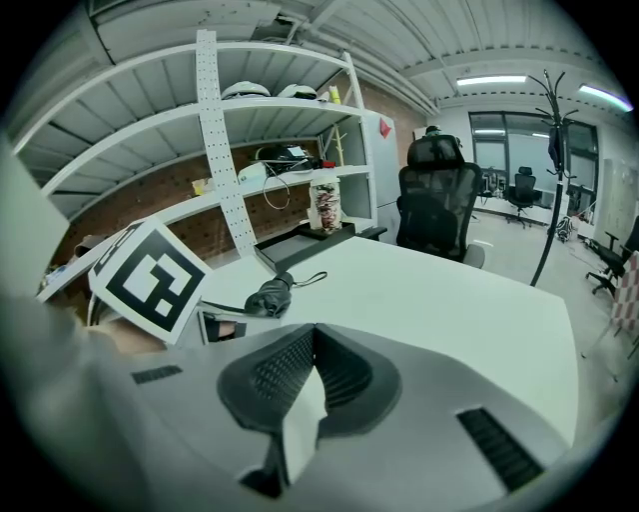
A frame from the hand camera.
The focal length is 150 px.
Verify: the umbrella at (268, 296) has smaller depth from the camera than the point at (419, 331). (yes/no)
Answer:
no
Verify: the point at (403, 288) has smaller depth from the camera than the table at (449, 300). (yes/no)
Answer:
no
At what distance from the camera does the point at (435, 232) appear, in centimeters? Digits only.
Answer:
78.7
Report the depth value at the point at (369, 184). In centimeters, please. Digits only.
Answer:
106.6
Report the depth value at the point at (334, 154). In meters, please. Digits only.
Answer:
1.289
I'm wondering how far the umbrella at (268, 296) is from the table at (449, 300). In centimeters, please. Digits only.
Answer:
28.9
